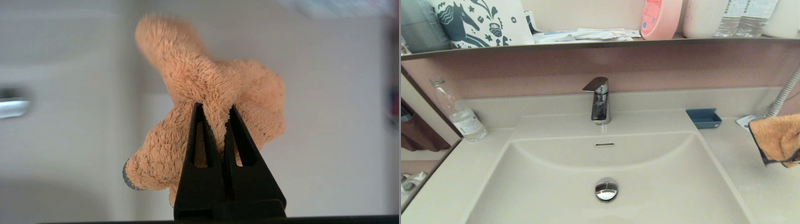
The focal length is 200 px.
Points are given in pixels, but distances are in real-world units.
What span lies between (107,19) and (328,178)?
394mm

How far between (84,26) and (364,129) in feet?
1.389

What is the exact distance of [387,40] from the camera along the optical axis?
293 mm

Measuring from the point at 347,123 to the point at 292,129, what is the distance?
8.1 centimetres

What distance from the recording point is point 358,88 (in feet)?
0.969

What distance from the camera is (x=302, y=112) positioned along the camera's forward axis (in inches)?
11.88

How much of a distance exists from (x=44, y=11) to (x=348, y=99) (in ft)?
1.464

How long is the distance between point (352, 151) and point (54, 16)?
18.37 inches

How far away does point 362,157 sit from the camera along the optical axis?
298mm

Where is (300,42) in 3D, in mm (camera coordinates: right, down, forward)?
(148, -104, 296)

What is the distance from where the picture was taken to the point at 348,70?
0.968ft

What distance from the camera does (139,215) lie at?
320 mm

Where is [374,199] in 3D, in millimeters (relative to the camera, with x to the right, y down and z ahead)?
(260, 131, 297)

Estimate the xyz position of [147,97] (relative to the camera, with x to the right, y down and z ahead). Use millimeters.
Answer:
(-83, -24, 316)

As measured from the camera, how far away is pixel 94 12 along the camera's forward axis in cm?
26.4

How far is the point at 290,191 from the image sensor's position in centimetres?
30.6

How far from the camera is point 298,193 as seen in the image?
306 millimetres

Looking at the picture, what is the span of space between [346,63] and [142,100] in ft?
1.026
